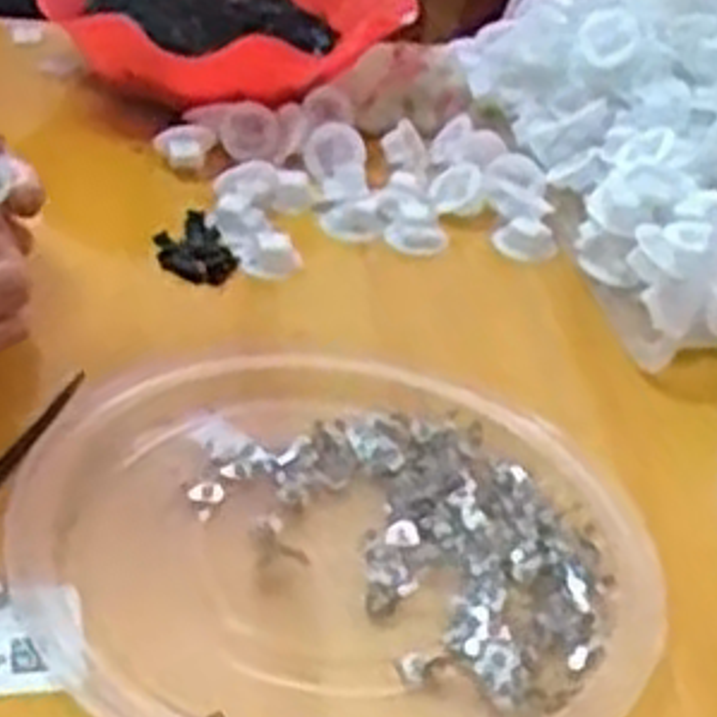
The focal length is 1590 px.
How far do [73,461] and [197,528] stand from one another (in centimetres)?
5.9

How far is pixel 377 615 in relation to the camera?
1.919 feet

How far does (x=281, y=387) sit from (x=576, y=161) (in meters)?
0.264

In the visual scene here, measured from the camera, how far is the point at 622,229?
0.768m

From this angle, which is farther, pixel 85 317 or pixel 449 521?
pixel 85 317

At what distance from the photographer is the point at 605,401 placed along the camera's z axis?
0.746 meters

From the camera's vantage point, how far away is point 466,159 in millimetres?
864

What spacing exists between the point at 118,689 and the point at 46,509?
0.310 feet

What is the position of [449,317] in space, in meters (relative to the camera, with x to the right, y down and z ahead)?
(0.045, -0.021, 0.798)

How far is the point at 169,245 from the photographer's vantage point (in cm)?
76.4

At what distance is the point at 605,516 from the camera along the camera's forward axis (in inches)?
24.84

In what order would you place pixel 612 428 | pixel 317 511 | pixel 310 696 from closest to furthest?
pixel 310 696
pixel 317 511
pixel 612 428

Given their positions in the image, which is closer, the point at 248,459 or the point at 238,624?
the point at 238,624

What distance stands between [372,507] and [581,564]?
82 millimetres

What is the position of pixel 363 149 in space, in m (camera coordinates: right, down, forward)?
(0.003, -0.113, 0.854)

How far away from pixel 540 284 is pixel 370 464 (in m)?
0.204

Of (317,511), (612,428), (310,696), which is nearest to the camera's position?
(310,696)

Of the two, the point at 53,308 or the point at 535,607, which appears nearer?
the point at 535,607

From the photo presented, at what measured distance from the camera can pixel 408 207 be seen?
2.683ft

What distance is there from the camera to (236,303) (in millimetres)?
770

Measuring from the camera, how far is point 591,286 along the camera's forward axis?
2.576ft

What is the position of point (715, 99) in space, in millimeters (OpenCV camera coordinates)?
(184, -133, 817)

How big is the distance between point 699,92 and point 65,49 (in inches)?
15.26
